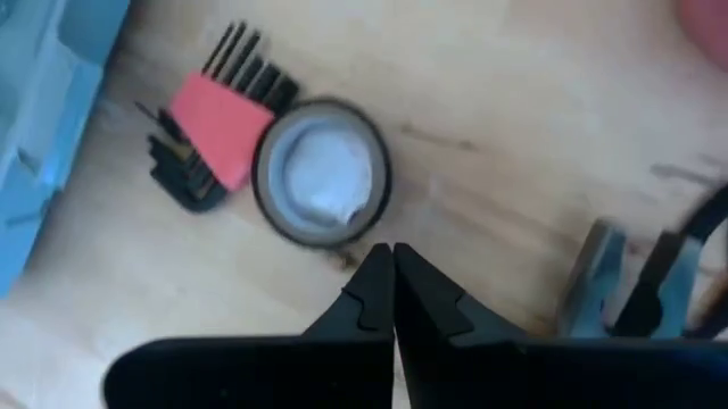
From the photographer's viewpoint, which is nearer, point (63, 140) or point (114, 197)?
point (63, 140)

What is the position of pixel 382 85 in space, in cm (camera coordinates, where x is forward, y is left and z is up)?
(11.6, -0.7, 3.7)

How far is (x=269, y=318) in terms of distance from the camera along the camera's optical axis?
5.30 inches

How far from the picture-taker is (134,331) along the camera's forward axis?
0.150 m

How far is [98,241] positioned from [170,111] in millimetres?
65

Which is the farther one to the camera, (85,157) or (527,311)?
(85,157)

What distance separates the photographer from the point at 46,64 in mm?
103

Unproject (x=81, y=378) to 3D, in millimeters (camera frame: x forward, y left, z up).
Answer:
(160, 123, -77)

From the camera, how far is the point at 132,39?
135 millimetres

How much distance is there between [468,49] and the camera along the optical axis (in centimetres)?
10.9

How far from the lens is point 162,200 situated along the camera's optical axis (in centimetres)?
13.9

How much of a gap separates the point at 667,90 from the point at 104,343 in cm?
21.9

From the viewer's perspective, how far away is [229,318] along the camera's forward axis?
0.456 ft

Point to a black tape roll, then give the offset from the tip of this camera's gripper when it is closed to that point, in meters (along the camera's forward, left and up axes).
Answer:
(322, 185), offset (0.005, 0.023, 0.024)

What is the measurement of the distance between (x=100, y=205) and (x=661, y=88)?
0.638 feet

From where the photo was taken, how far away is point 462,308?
0.225 ft

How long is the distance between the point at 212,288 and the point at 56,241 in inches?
2.98
